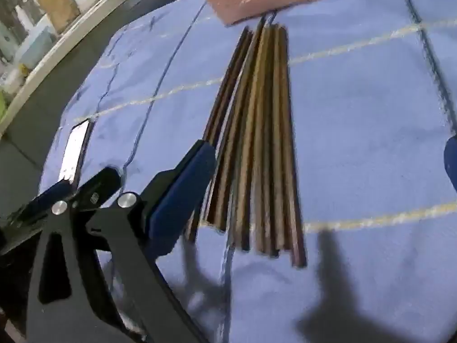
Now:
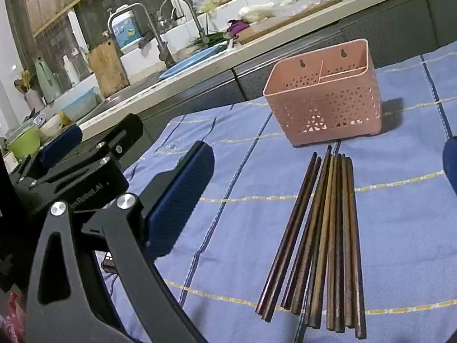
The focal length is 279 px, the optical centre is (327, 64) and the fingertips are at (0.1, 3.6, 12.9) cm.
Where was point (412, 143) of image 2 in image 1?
[359, 4]
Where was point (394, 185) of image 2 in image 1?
[336, 53]
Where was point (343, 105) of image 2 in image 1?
out of view
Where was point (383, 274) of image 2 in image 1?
[325, 173]
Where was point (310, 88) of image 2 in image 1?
out of view
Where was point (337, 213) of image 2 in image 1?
[266, 94]
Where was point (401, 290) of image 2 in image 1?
[350, 195]
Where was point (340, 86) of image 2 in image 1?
out of view
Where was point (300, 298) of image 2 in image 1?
[225, 208]
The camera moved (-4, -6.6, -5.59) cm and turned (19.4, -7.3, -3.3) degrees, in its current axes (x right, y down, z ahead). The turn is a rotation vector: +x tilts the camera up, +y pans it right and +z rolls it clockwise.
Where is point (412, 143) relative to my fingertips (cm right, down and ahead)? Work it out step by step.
Match in image 1: (359, 4)
Lens distortion: too large to triangulate
Depth ≈ 35.4 cm
Right of the camera ≈ 11.5 cm
Down from the camera ≈ 10.5 cm
Offset = (right, down, depth) − fingertips = (11.5, 10.5, 35.4) − (0.1, 3.6, 12.9) = (11.4, 6.9, 22.5) cm
Between the fingers? no
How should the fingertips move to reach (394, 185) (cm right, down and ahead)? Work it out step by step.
Match in image 1: (336, 53)
Lens distortion: too large to triangulate
Depth ≈ 30.2 cm
Right of the camera ≈ 7.9 cm
Down from the camera ≈ 14.3 cm
Offset = (right, down, depth) − fingertips = (7.9, 14.3, 30.2) − (0.1, 3.6, 12.9) = (7.8, 10.7, 17.3) cm
Between the fingers? no
